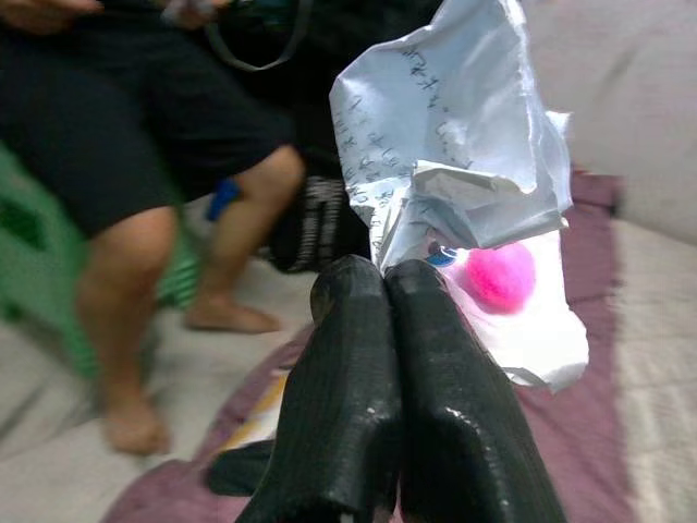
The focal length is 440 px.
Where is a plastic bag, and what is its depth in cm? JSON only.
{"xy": [453, 151], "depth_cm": 12.5}
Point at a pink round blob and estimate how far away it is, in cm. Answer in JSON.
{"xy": [497, 277], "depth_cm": 12.4}
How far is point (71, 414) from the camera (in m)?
0.902
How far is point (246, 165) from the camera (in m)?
0.852
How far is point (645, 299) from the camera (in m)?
0.880
